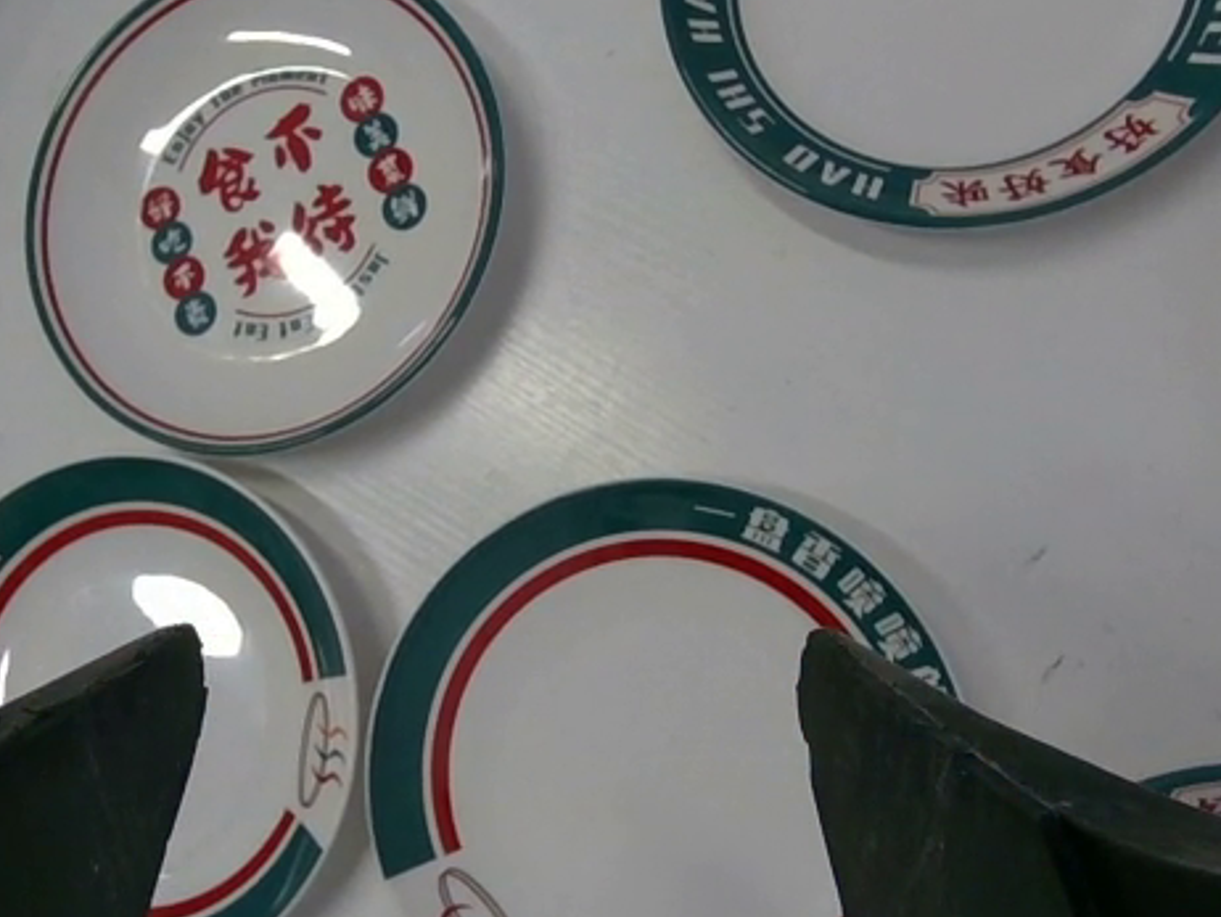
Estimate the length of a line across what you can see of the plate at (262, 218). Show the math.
Physical size ≈ 19.7 cm
Opposite edges: (80, 384), (448, 16)
Size in pixels = sqrt((448 - 80)^2 + (384 - 16)^2) = 520 px
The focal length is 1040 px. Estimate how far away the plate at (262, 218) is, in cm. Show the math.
Distance = focal length * physical size / size in pixels = 1040 * 19.7 / 520 = 39.4 cm
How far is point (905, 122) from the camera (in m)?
0.351
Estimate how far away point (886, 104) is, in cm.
35.3
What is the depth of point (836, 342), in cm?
35.5
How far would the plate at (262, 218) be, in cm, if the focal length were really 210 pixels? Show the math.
Distance = focal length * physical size / size in pixels = 210 * 19.7 / 520 = 8.0 cm
